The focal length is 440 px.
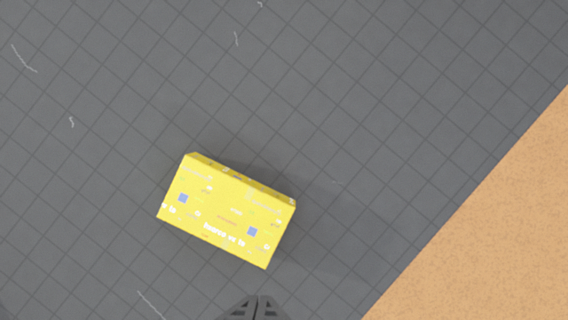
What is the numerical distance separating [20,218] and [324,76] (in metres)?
0.248

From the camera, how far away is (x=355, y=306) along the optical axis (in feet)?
1.070

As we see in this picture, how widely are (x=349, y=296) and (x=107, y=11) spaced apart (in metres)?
0.271

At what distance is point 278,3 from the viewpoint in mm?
311

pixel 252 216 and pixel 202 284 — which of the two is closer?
pixel 252 216

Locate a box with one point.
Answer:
[226, 209]

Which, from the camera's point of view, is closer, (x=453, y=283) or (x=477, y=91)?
(x=477, y=91)

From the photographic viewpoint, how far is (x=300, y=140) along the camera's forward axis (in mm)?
318

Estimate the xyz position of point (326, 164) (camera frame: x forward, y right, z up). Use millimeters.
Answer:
(319, 31, -4)

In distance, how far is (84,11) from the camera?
315 mm

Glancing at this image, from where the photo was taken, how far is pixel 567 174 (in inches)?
37.10

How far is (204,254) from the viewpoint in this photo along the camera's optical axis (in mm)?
326

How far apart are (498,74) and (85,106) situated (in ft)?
0.974

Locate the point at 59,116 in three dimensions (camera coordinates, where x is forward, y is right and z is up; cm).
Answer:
(32.2, -16.4, 3.2)

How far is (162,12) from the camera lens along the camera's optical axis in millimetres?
314

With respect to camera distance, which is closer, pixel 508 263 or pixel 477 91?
pixel 477 91

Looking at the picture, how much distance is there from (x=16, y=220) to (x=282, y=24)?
0.245 metres

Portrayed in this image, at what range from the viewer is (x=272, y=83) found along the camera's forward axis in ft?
1.035
